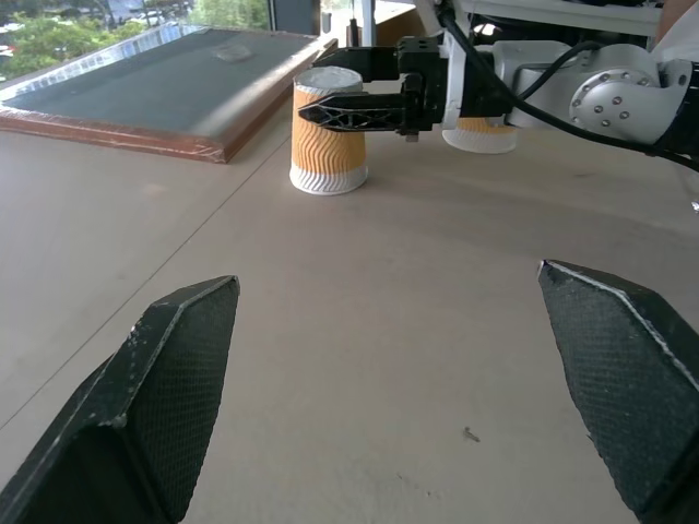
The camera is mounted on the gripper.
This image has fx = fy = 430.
Q1. The surface at (x=70, y=214) vs the surface at (x=622, y=460): how much deeper into the scene is the first in cm?
A1. approx. 26.9 centimetres

Q2. Find the depth of the cup at (x=328, y=146). I need it in cm.
A2. approx. 34.5 centimetres

Q3. Distance of the surface at (x=212, y=174) from the lens in cm?
A3. approx. 39.2 centimetres

Q4. How far away from the viewer does the surface at (x=648, y=384) sit in cm?
A4. approx. 6.5 centimetres

Q5. From the camera, how far is the surface at (x=198, y=93) in cm?
A5. approx. 49.4 centimetres

Q6. depth check: the surface at (x=413, y=247) beyond the surface at (x=309, y=317)?
A6. yes

